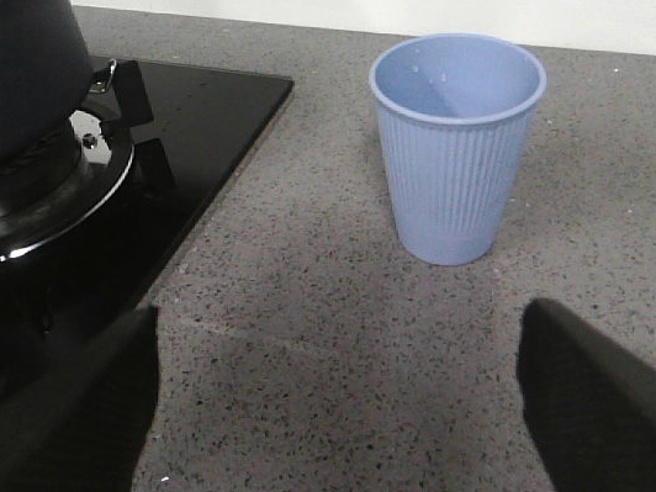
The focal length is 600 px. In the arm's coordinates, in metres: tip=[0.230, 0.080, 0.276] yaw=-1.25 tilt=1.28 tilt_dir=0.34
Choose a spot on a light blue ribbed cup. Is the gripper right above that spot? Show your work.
Light blue ribbed cup: pixel (458, 96)
Where the gripper would land: below the picture
Error right in the picture ≈ 0.061 m
Error up in the picture ≈ 0.212 m
Picture right, in the arm's axes = (cos(yaw), sin(yaw)) = (cos(-1.25), sin(-1.25)) = (0.315, -0.949)
Picture up, in the arm's axes = (-sin(yaw), cos(yaw)) = (0.949, 0.315)
Move = error right · picture right + error up · picture up = 0.061 · (0.315, -0.949) + 0.212 · (0.949, 0.315) = (0.220, 0.009) m
Target = tip + move = (0.230, 0.080) + (0.220, 0.009) = (0.450, 0.089) m
Length of the move = √(0.220² + 0.009²) = 0.220 m
Lined up (within 0.02 m)? 0.220 ≥ 0.02, so no
